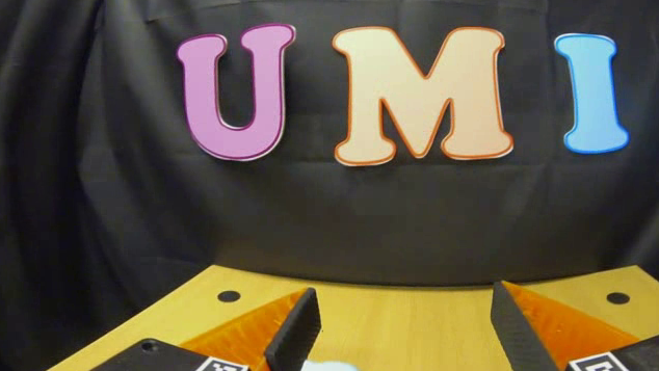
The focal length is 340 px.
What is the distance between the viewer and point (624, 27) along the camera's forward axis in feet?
1.399

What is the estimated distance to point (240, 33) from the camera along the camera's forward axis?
2.063ft

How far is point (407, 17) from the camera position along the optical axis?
1.803ft

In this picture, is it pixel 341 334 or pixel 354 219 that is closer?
pixel 341 334

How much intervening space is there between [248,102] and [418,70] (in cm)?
35.0

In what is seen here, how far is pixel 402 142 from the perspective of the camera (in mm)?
604

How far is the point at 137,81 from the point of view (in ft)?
2.400

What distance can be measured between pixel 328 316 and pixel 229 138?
0.453 meters

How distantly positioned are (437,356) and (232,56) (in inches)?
29.41

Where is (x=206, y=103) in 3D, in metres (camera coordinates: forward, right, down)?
(0.682, -0.279, -0.193)

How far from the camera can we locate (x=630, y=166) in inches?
19.20

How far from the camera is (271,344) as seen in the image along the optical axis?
0.335 ft

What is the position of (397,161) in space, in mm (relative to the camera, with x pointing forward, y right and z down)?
(616, 128, -51)

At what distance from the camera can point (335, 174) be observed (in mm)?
654

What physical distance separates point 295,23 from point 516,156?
1.757 feet

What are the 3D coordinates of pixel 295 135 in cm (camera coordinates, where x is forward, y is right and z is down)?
(65.2, -6.9, -11.0)

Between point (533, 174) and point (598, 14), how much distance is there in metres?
0.443

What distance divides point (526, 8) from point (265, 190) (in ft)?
2.289

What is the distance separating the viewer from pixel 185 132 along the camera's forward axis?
723 mm
